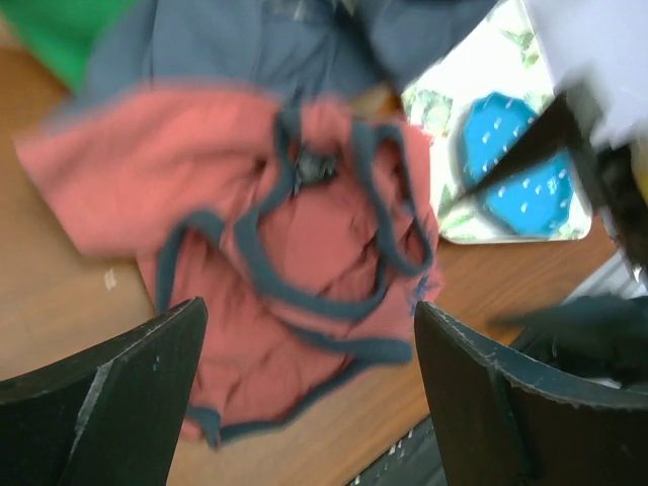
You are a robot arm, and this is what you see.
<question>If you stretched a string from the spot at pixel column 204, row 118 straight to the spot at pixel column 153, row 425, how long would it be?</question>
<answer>around 0.219 m</answer>
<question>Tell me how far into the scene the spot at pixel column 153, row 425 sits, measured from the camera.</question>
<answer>around 0.106 m</answer>
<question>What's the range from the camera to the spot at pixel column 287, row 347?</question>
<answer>around 0.298 m</answer>
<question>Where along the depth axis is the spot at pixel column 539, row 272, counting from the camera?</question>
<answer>around 0.504 m</answer>
